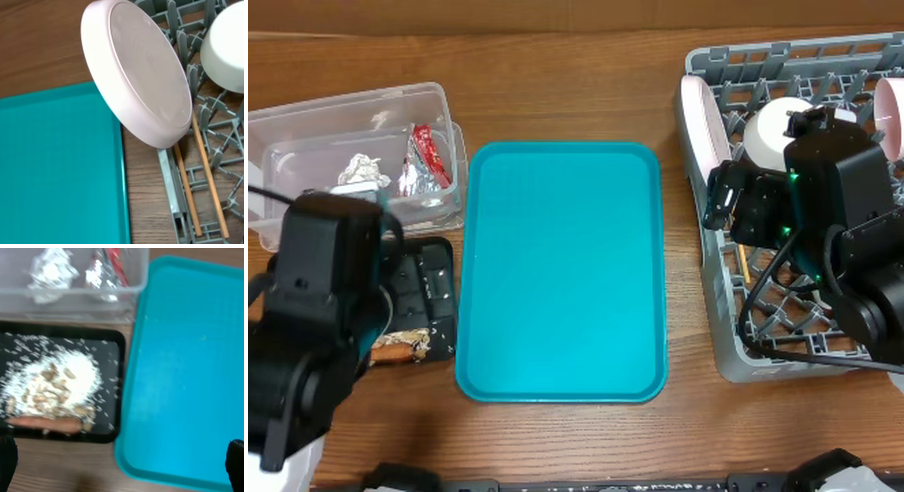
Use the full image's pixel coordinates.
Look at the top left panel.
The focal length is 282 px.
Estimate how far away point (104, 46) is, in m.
0.253
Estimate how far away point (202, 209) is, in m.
0.366
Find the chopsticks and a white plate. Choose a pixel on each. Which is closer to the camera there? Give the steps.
Chopsticks: at (210, 178), depth ≈ 35.1 cm
White plate: at (134, 71), depth ≈ 27.1 cm
Compare the depths: 27.1 < 35.1
Answer: white plate
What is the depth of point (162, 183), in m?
0.389
